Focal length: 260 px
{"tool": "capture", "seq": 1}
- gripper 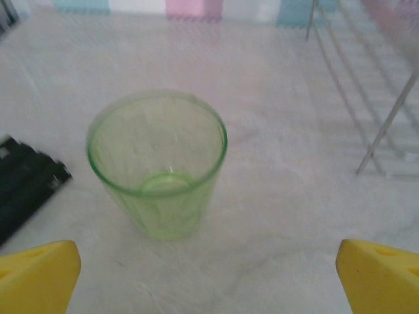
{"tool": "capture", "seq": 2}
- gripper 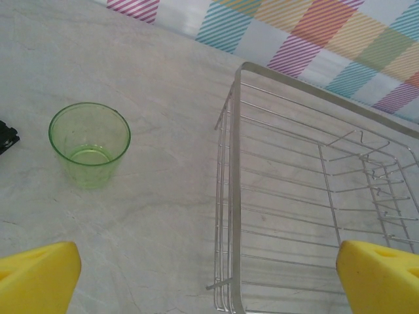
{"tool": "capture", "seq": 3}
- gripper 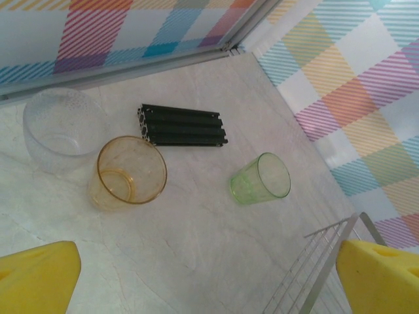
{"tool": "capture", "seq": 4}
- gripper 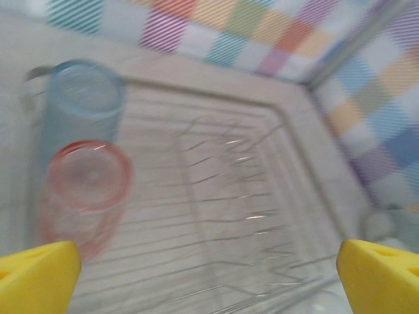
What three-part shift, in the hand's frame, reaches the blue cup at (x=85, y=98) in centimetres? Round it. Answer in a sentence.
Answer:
Shift 11 centimetres left, 2 centimetres up and 16 centimetres forward.
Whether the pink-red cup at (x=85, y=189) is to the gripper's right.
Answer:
nope
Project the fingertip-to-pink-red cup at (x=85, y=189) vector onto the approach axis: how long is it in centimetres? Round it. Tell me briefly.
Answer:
9 centimetres along the approach axis.
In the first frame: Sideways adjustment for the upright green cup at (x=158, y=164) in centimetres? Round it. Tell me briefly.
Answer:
Something like 4 centimetres left.
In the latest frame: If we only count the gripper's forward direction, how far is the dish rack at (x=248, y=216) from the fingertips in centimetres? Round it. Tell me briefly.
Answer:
Approx. 30 centimetres.
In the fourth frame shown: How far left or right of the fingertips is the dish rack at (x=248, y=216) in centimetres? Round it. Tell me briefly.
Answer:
Just about 8 centimetres right.
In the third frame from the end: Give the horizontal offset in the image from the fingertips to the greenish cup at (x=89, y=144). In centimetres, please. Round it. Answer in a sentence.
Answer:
My estimate is 14 centimetres left.
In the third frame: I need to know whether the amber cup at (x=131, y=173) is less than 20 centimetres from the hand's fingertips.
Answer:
nope
